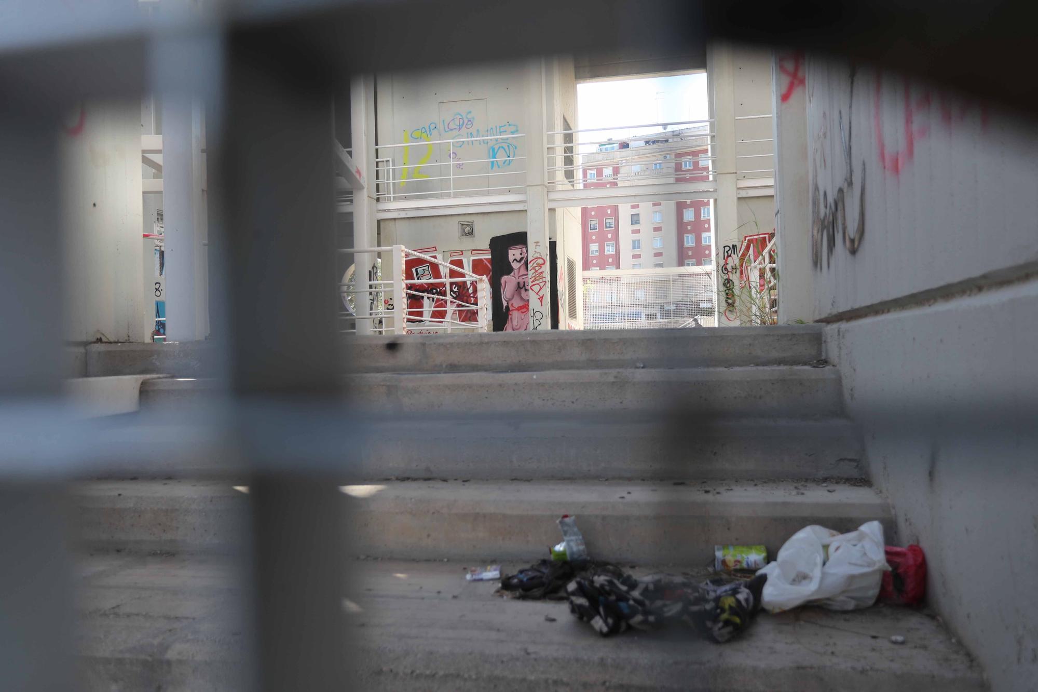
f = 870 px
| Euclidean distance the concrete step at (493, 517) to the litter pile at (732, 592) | 74 cm |
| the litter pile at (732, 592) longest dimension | 108 cm |
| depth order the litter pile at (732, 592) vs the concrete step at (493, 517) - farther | The concrete step |
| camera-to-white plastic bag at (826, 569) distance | 206 cm |
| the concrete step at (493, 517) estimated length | 229 cm |
